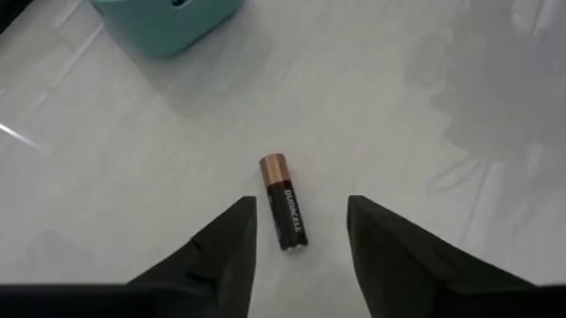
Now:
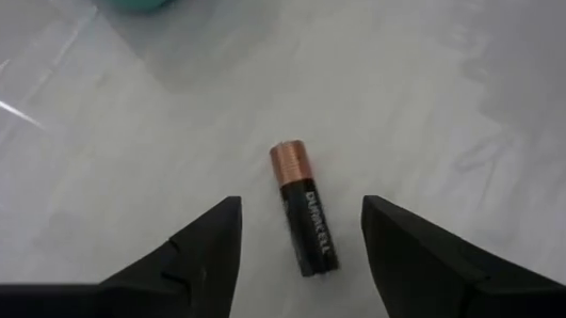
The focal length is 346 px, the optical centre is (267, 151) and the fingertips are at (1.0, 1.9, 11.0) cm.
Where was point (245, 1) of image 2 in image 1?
[245, 49]
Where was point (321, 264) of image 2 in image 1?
[294, 240]
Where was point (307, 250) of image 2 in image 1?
[285, 231]
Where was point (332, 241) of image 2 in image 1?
[303, 225]
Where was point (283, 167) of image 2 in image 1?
[269, 172]
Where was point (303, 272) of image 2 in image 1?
[282, 247]
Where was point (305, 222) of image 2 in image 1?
[284, 211]
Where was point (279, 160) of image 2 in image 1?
[267, 168]
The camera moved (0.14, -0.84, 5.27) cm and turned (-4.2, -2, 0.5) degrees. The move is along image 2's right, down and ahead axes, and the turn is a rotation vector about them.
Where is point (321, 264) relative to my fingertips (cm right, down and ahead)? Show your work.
In image 1: (294, 240)
Lens distortion: small
Corrected for the turn = (294, 240) rotated by (4.2, 2, -0.5) degrees = (306, 213)
Shift in y = 213 - 264 = -51 px
Pixels from centre = 213 - 151 = 62 px
Depth = (focal length * move down - pixels from centre * move ahead) / shift = (346 * (-0.84) - 62 * 5.27) / (-51) = (-290.64 - 326.74) / (-51) = -617.38 / (-51) = 12.1 cm
Right of the camera = (x - centre x) * depth / focal length = (321 - 267) * 12.1 / 346 = 1.9 cm
Down from the camera = (y - centre y) * depth / focal length = (264 - 151) * 12.1 / 346 = 4.0 cm
Offset = (right, down, depth) - fingertips = (1.9, 4.0, 12.1) - (1.0, 1.9, 11.0) = (0.9, 2.1, 1.1) cm
Is that point where the fingertips would close? no
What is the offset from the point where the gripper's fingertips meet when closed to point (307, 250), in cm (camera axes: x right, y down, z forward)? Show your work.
In image 1: (285, 231)
Lens distortion: small
Corrected for the turn = (285, 231) rotated by (4.2, 2, -0.5) degrees = (297, 205)
Shift in y = 205 - 250 = -45 px
Pixels from centre = 205 - 151 = 54 px
Depth = (focal length * move down - pixels from centre * move ahead) / shift = (346 * (-0.84) - 54 * 5.27) / (-45) = (-290.64 - 284.58) / (-45) = -575.22 / (-45) = 12.8 cm
Right of the camera = (x - centre x) * depth / focal length = (307 - 267) * 12.8 / 346 = 1.5 cm
Down from the camera = (y - centre y) * depth / focal length = (250 - 151) * 12.8 / 346 = 3.7 cm
Offset = (right, down, depth) - fingertips = (1.5, 3.7, 12.8) - (1.0, 1.9, 11.0) = (0.5, 1.8, 1.8) cm
Is that point where the fingertips would close? no
